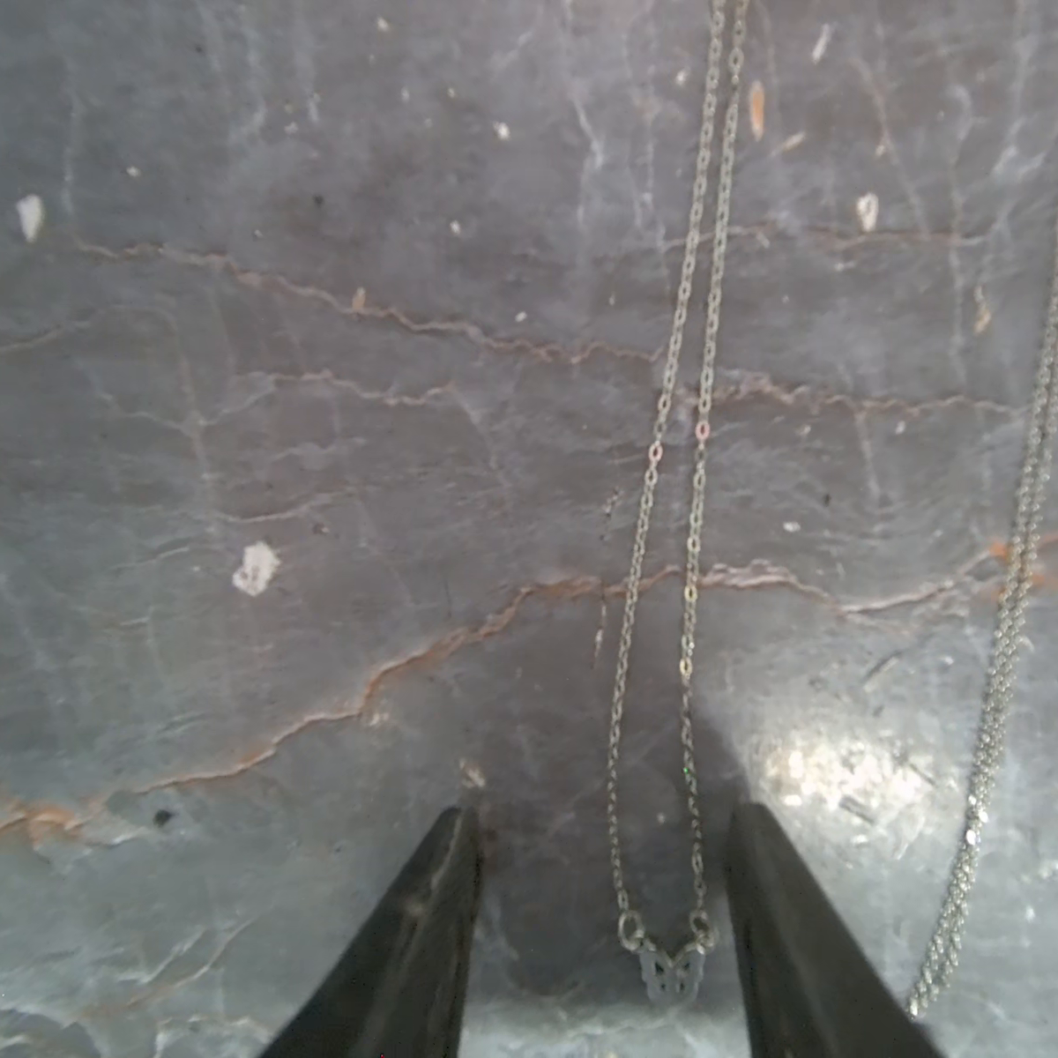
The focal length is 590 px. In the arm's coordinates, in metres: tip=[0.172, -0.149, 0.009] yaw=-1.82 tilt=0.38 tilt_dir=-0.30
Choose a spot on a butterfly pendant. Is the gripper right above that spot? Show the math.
Butterfly pendant: pixel (673, 975)
Spot straight below the gripper: (589, 840)
Error right in the image ≈ 0.013 m
Error up in the image ≈ -0.023 m
Image right, in the arm's axes = (cos(yaw), sin(yaw)) = (cos(-1.82), sin(-1.82)) = (-0.247, -0.969)
Image up, in the arm's axes = (-sin(yaw), cos(yaw)) = (0.969, -0.247)
Move = error right * image right + error up * image up = 0.013 * (-0.247, -0.969) + (-0.023) * (0.969, -0.247) = (-0.025, -0.007) m
New position = tip + move = (0.172, -0.149) + (-0.025, -0.007) = (0.147, -0.156) m
Distance to move = sqrt((-0.025)^2 + (-0.007)^2) = 0.026 m
Lined up (within 0.02 m)? 0.026 >= 0.02, so no
